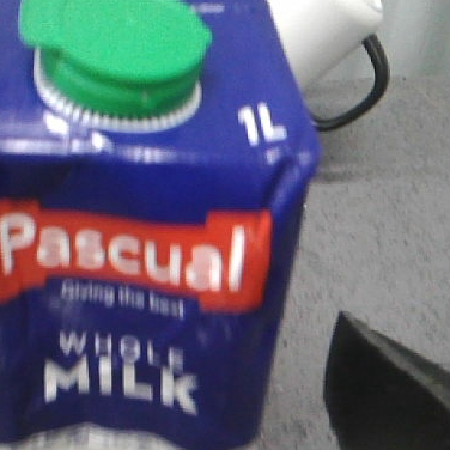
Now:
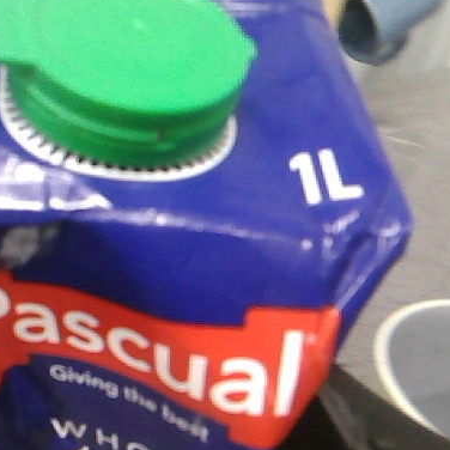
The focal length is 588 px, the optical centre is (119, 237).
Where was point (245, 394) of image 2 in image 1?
moved
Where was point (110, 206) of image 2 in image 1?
moved
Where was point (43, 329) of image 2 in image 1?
moved
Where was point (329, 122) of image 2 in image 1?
moved
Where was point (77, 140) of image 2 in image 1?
moved
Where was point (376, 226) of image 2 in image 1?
moved
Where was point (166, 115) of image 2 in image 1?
moved
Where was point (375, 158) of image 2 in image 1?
moved
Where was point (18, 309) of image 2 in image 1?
moved
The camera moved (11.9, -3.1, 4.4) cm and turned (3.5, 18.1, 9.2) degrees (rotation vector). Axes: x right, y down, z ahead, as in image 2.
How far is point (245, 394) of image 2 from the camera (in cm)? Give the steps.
Same point in image 1: it moved, so can't triangulate
Depth by eye ≈ 7.3 cm
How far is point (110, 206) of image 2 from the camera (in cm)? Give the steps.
Same point in image 1: it moved, so can't triangulate
Depth by eye ≈ 6.2 cm
